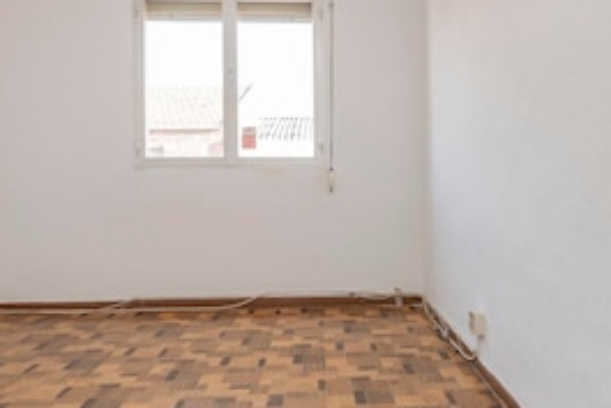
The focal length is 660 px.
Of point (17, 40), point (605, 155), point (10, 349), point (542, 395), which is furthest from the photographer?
point (17, 40)

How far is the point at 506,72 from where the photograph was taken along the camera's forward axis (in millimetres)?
2567

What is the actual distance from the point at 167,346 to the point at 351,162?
1.87 metres

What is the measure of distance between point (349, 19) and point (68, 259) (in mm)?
2676

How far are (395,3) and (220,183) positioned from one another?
185 centimetres

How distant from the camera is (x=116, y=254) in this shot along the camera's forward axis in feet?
15.9

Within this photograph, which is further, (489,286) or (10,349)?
(10,349)

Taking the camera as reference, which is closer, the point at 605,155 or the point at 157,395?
the point at 605,155

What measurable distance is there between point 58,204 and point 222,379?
7.67 ft

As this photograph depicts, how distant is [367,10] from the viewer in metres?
4.76

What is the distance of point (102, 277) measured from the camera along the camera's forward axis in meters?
4.87

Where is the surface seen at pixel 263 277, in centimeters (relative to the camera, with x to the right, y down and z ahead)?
(-28, 53, 484)

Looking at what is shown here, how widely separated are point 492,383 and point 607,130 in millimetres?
1523

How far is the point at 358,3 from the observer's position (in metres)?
4.76

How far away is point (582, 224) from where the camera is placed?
1.82 m

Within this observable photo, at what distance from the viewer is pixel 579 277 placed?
1.85 meters

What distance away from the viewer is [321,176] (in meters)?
4.82

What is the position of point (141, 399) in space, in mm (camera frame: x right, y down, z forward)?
(-682, 825, 2880)

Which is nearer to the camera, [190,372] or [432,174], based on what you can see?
[190,372]

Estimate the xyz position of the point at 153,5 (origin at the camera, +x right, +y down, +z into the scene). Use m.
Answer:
(-1.10, -1.47, 4.85)

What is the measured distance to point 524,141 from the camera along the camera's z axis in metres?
2.34

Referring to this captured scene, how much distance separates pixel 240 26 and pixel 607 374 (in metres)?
3.84

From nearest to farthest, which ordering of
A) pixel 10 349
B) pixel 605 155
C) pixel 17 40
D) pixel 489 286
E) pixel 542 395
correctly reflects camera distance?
1. pixel 605 155
2. pixel 542 395
3. pixel 489 286
4. pixel 10 349
5. pixel 17 40
